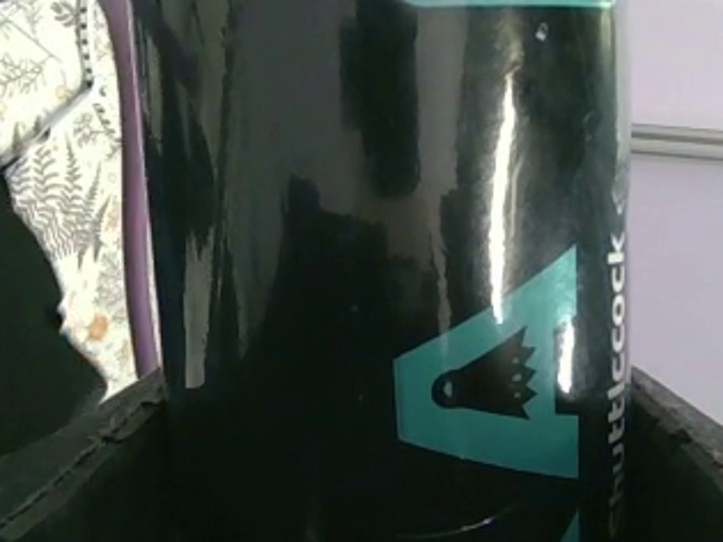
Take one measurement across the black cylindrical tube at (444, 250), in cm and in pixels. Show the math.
True span ≈ 5.8 cm
Edge pixels: (154, 250), (625, 250)
Apparent span = 625 − 154 = 471 px
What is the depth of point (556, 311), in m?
0.103
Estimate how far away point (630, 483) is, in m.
0.120
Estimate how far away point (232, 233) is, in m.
0.099
